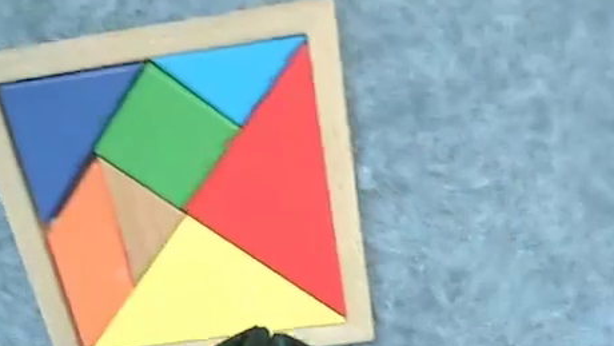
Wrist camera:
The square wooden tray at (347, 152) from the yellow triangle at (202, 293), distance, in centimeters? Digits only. 7.2
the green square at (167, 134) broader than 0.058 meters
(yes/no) no
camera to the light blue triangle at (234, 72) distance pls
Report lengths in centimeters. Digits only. 18.6
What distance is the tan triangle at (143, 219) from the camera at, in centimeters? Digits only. 20.5
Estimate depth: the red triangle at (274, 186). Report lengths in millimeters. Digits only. 199
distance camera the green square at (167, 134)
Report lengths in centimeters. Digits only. 19.3
